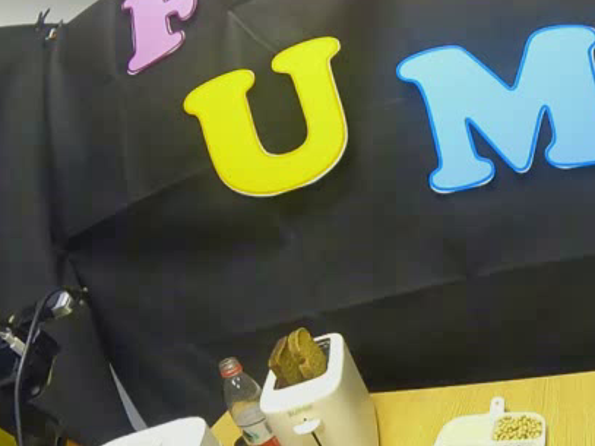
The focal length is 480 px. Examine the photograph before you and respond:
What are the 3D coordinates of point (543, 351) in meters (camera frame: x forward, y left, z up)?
(0.707, -0.423, -0.246)

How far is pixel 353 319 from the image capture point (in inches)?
33.78

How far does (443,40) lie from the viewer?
74.6 centimetres

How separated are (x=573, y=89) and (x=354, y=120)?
0.372m

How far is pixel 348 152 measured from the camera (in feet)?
2.724

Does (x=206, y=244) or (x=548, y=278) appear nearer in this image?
(x=548, y=278)

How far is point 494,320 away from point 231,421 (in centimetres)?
57.1

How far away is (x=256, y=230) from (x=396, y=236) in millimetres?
276

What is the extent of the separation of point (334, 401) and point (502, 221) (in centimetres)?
43.0

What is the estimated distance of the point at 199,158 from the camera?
0.960 metres

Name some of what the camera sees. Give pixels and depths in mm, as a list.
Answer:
- toaster [320, 410]: 542 mm
- bottle [252, 418]: 606 mm

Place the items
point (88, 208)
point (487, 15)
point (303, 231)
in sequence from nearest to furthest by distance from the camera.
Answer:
point (487, 15), point (303, 231), point (88, 208)

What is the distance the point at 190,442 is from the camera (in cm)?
48.7

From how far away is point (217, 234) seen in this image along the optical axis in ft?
3.156

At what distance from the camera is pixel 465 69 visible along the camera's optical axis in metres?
0.734

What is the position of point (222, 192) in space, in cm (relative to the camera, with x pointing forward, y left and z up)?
(94.3, 15.2, 7.5)

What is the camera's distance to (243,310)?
960mm

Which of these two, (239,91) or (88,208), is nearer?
(239,91)
